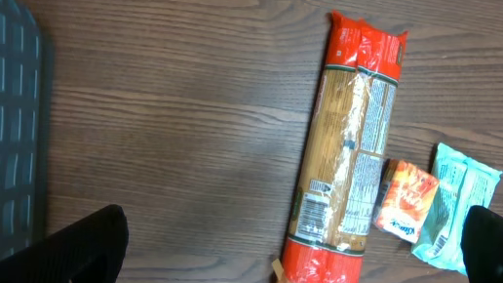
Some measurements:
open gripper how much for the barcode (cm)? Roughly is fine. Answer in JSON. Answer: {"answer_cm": 3}
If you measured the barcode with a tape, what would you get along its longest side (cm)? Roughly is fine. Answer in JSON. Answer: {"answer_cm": 4}
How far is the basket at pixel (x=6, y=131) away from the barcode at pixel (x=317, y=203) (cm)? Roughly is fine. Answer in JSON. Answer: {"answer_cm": 27}
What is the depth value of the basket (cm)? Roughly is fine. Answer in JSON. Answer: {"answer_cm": 25}
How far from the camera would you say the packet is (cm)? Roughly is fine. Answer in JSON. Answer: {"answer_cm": 32}
